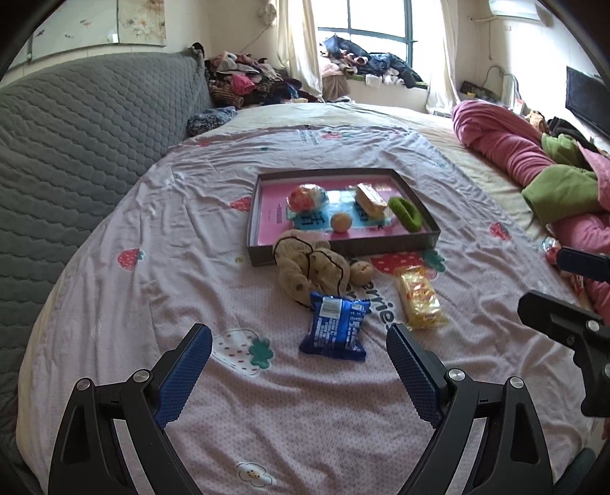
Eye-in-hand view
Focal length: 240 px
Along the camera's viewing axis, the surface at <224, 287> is 30.4 centimetres out.
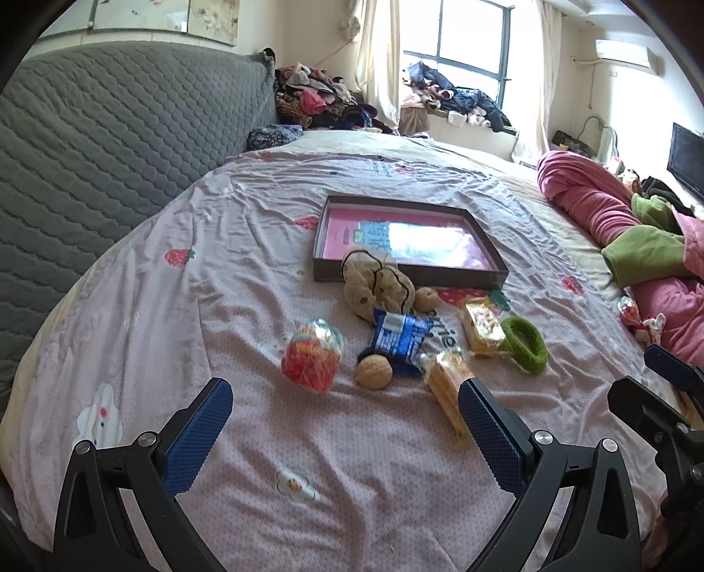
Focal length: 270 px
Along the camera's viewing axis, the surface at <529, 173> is 121.2 centimetres out.
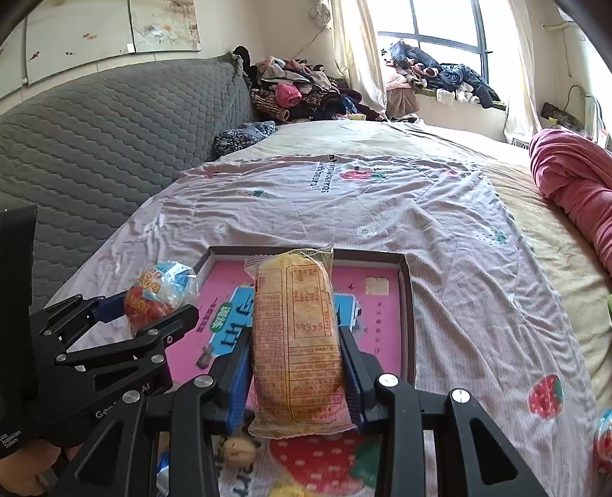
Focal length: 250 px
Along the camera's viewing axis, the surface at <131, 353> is 10.2 centimetres out.
